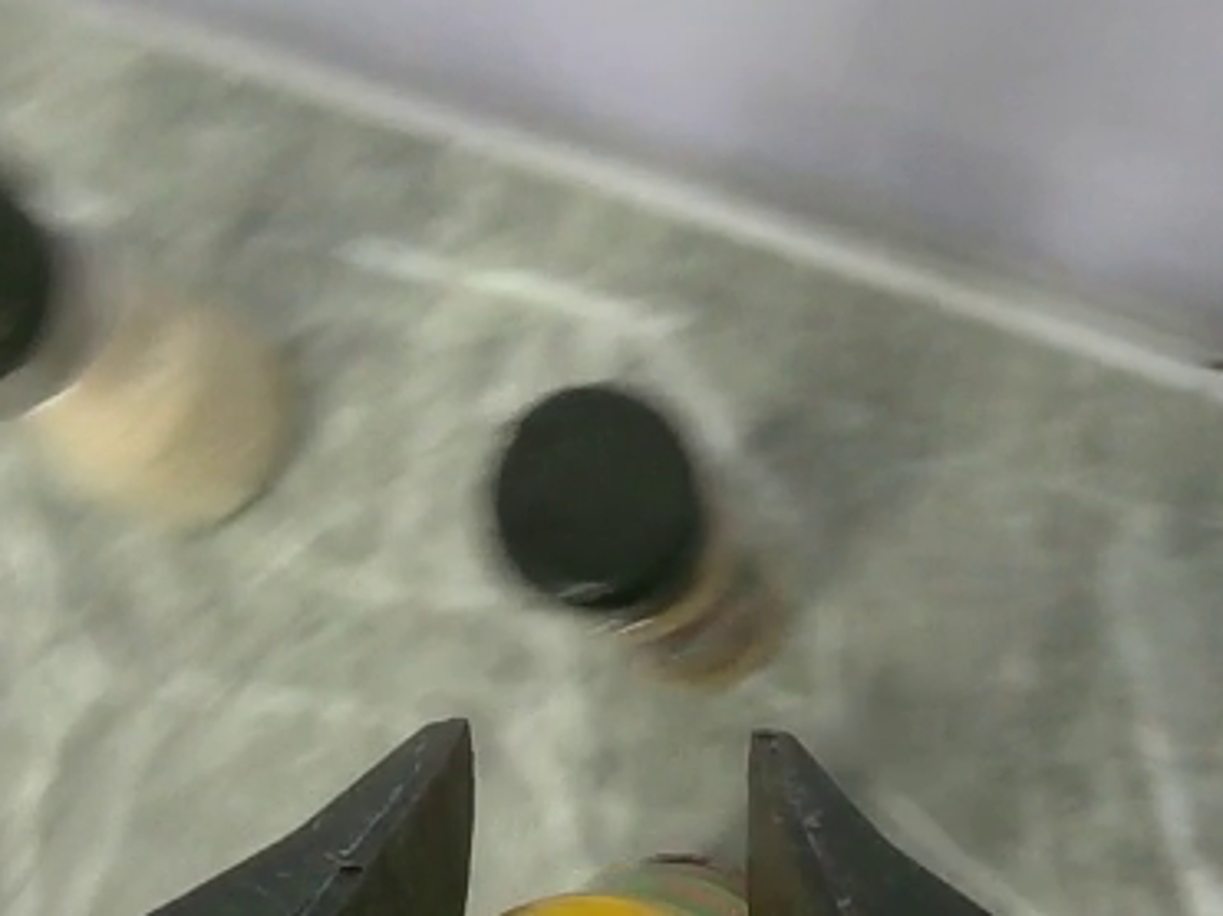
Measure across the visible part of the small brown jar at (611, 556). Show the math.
Actual span: about 3.0 cm
Edge pixels: (549, 594), (704, 501)
Apparent span = sqrt((704 - 549)^2 + (594 - 501)^2) = 181 px
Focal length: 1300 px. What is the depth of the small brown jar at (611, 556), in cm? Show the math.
Distance from the camera = focal length * actual span / apparent span = 1300 * 3.0 / 181 = 21.5 cm
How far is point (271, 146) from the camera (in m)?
0.381
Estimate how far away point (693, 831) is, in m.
0.311
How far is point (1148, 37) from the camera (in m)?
0.249
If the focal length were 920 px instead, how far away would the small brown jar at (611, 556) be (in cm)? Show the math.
Distance from the camera = focal length * actual span / apparent span = 920 * 3.0 / 181 = 15.2 cm
